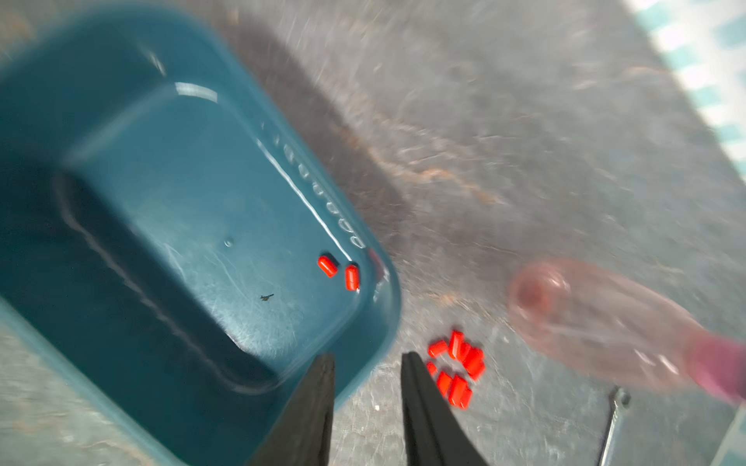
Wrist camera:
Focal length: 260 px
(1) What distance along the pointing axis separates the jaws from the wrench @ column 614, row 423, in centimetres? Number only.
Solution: 10.9
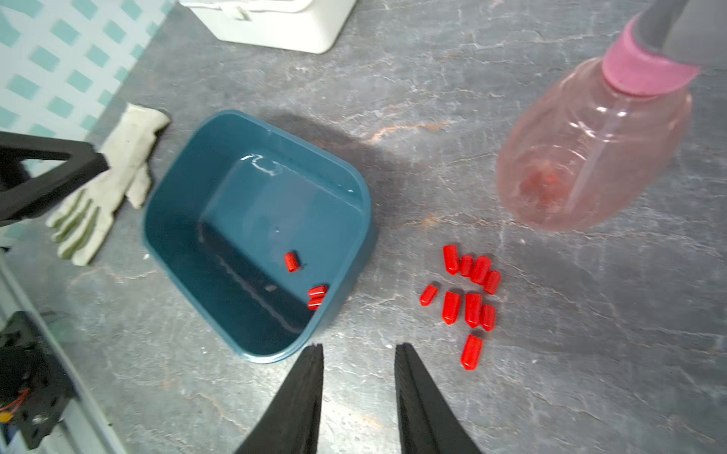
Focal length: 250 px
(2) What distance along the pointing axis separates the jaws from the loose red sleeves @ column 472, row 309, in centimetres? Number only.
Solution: 9.0
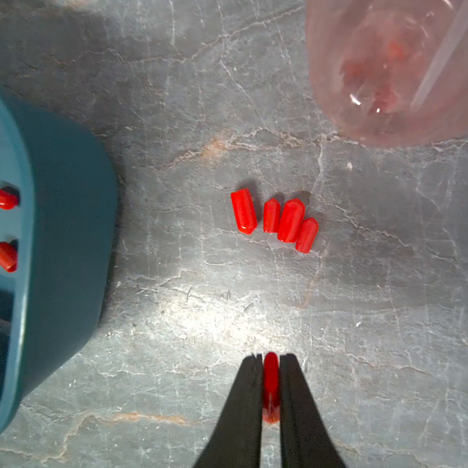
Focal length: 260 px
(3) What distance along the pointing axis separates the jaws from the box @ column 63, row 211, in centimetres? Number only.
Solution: 4.1
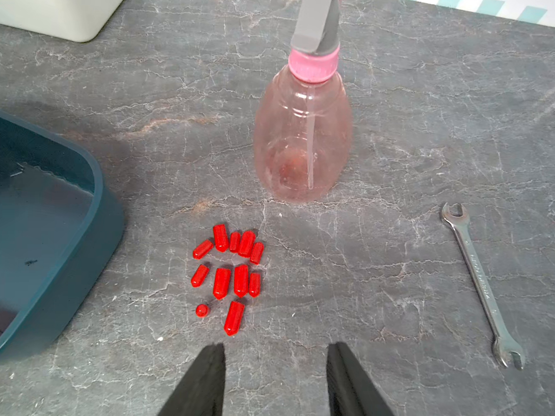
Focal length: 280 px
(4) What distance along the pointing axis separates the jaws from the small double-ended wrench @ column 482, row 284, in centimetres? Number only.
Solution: 13.2
